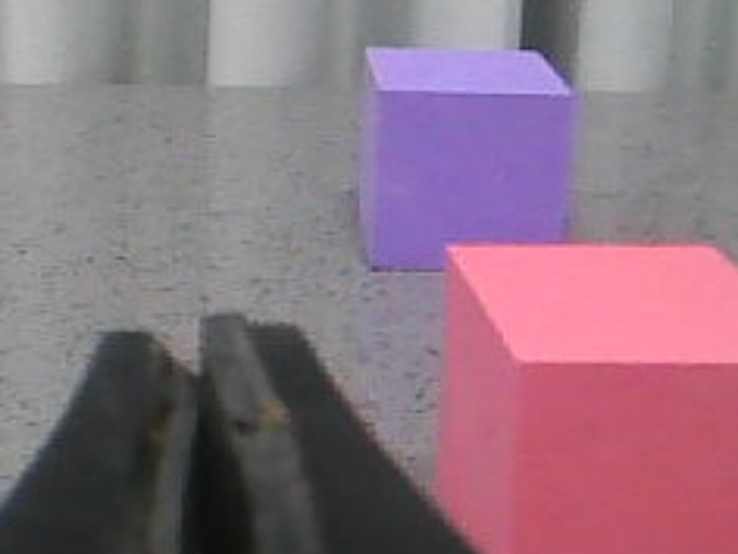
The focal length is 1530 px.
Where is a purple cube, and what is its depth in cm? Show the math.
Position in the image: (464, 126)
Opposite edges: (364, 157), (571, 162)
Size in the image = sqrt((571 - 364)^2 + (162 - 157)^2) = 207 px
True size: about 6.5 cm
Depth = focal length * true size / size in the image = 1530 * 6.5 / 207 = 48.0 cm
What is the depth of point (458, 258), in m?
0.335
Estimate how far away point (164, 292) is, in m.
0.473
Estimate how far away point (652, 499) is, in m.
0.291
